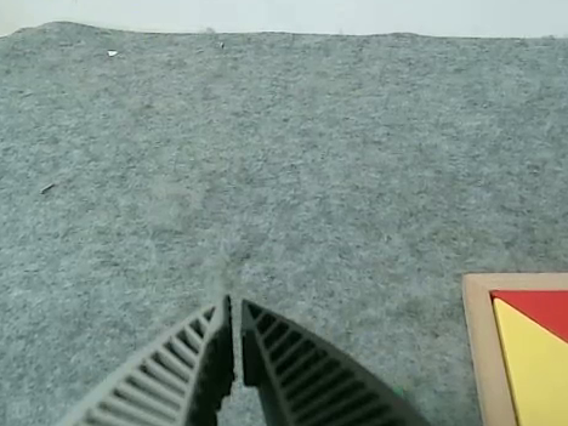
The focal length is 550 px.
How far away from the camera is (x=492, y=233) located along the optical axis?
0.271m

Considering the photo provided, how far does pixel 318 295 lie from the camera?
25.6cm

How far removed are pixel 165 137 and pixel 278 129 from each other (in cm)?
7.7

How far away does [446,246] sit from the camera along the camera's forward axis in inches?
10.55

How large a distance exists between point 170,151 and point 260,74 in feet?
0.346

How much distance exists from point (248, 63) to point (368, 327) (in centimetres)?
26.7

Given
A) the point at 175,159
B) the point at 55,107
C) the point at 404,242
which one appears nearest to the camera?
the point at 404,242

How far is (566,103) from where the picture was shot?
13.42 inches

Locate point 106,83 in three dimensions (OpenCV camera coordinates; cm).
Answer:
(-14.1, -10.3, 44.0)

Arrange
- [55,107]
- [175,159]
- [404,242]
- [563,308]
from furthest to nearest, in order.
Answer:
[55,107] > [175,159] > [404,242] > [563,308]

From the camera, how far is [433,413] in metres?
0.207

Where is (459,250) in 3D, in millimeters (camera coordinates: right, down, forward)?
(86, 18, 265)

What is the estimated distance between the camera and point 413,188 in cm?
30.2

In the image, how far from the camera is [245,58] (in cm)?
44.1

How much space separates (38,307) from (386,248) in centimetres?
17.5

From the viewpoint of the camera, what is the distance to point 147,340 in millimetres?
249

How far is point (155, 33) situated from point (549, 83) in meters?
0.330

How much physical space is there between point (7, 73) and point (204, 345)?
1.482 feet

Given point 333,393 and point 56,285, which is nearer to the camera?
point 333,393

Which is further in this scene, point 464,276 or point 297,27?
point 297,27

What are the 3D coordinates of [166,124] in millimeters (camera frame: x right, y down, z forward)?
(-82, -62, 384)

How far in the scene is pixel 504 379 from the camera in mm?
203

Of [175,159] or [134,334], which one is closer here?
[134,334]
